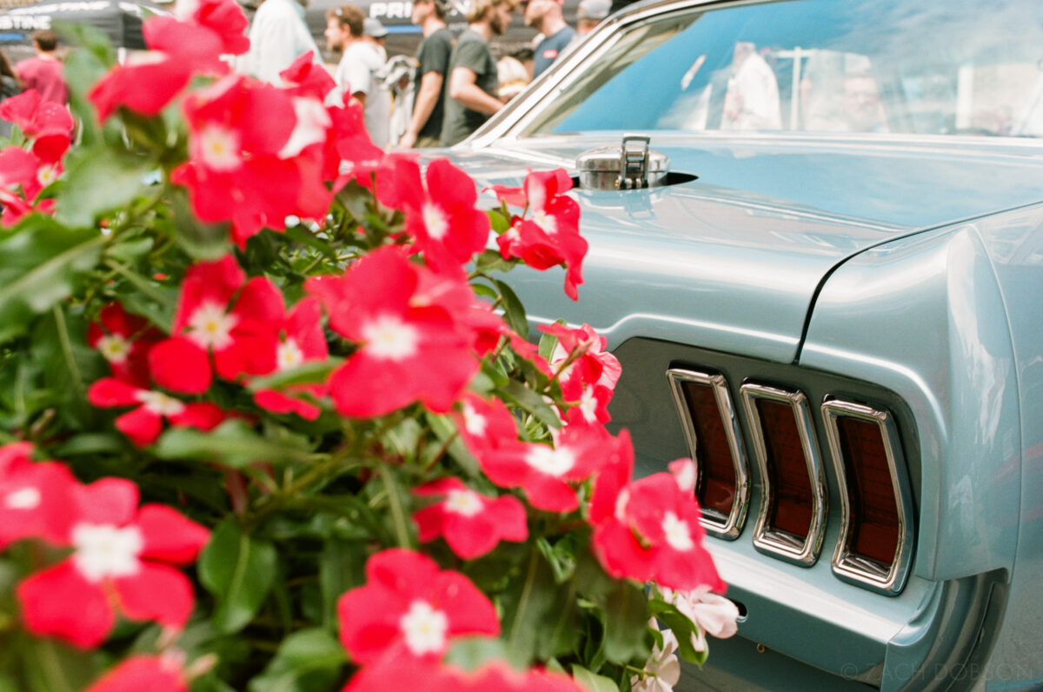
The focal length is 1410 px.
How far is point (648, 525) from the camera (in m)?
0.42
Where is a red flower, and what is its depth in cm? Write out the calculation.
Location: (115, 568)
Endpoints: (29, 628), (183, 518)
Size in pixels = √((183 − 29)² + (628 − 518)²) = 189 px
Actual size ≈ 4.9 cm
Distance = focal length × actual size ÷ size in pixels = 1410 × 4.9 ÷ 189 = 36.6 cm
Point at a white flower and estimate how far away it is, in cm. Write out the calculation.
Location: (704, 613)
Endpoints: (658, 587), (736, 631)
Size in pixels = √((736 − 658)² + (631 − 587)²) = 90 px
Actual size ≈ 3.4 cm
Distance = focal length × actual size ÷ size in pixels = 1410 × 3.4 ÷ 90 = 53.3 cm
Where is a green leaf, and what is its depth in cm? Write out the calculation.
Location: (225, 446)
Endpoints: (157, 442), (308, 452)
Size in pixels = √((308 − 157)² + (452 − 442)²) = 151 px
Actual size ≈ 4.1 cm
Distance = focal length × actual size ÷ size in pixels = 1410 × 4.1 ÷ 151 = 38.3 cm
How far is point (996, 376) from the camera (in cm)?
63.2
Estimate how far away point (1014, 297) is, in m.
0.65
